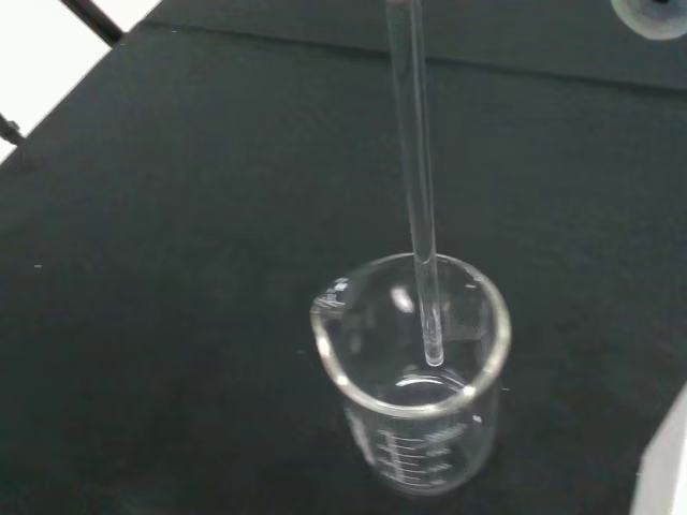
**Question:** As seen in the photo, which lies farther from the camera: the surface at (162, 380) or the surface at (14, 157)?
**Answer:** The surface at (14, 157).

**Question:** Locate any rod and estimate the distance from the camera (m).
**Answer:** (415, 161), 0.421 m

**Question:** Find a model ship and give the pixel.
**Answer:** No model ship in view.

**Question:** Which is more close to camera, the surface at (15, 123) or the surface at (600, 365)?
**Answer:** The surface at (600, 365).

